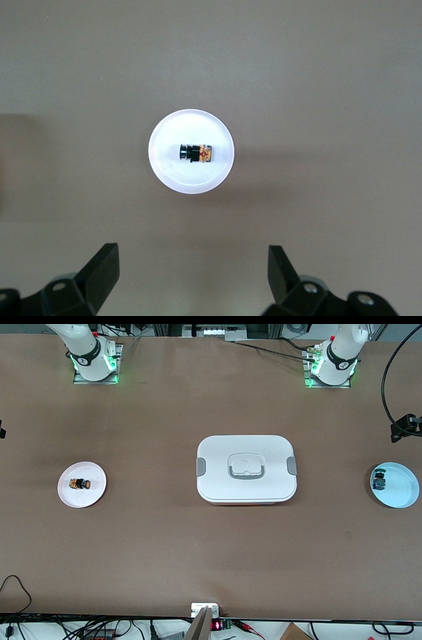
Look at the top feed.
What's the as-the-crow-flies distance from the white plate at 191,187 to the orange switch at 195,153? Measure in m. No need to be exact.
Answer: 0.09 m
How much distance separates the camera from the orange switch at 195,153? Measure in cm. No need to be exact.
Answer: 54 cm
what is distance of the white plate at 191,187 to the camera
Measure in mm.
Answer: 573 mm
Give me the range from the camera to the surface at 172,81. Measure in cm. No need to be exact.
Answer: 54 cm
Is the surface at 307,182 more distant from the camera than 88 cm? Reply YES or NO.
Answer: NO
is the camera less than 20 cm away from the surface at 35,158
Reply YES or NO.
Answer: NO
